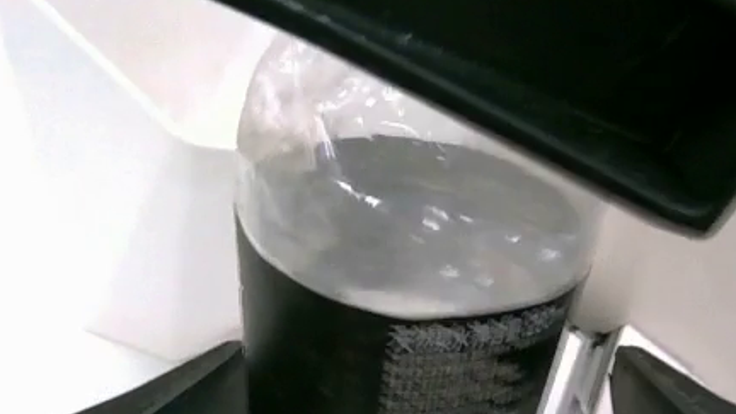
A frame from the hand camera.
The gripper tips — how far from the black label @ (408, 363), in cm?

4.4 centimeters.

